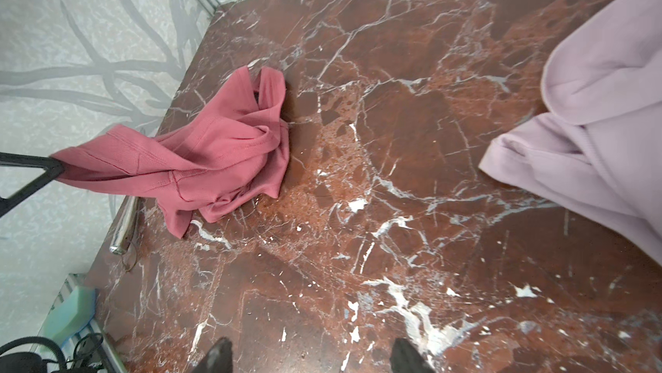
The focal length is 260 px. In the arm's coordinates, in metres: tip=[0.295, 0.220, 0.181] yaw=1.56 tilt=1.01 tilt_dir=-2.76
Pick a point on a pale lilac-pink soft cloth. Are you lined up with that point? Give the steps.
Pale lilac-pink soft cloth: at (608, 128)
Where the gripper would land if lowered straight down: (407, 335)
Error right in the image ≈ 0.159 m
Error up in the image ≈ 0.120 m
Image right, in the arm's axes = (cos(yaw), sin(yaw)) = (cos(1.56), sin(1.56)) = (0.011, 1.000)
Image up, in the arm's axes = (-sin(yaw), cos(yaw)) = (-1.000, 0.011)
Move = error right × image right + error up × image up = 0.159 × (0.011, 1.000) + 0.120 × (-1.000, 0.011) = (-0.118, 0.160) m
Target = tip + move = (0.295, 0.220) + (-0.118, 0.160) = (0.177, 0.380) m
Length of the move = √((-0.118)² + 0.160²) = 0.199 m
Lined up (within 0.02 m)? 0.199 ≥ 0.02, so no
